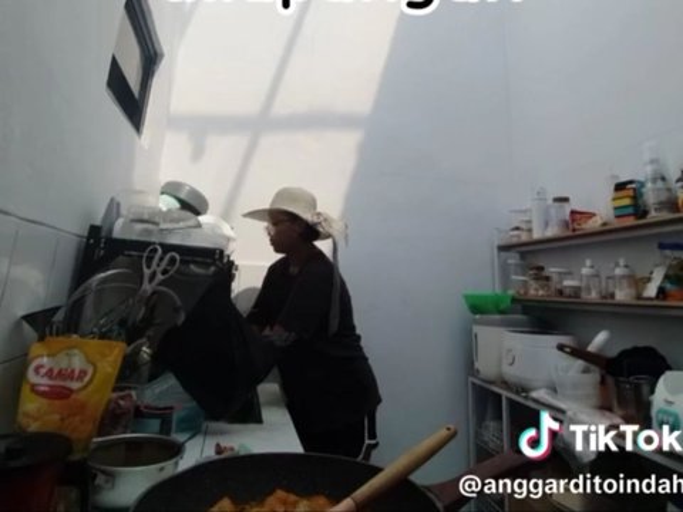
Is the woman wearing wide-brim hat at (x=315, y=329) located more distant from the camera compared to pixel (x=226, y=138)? no
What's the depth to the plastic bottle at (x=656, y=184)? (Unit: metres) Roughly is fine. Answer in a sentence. It's 1.6 m away.
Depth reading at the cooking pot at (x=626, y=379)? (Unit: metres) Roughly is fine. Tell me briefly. 1.5 m or so.
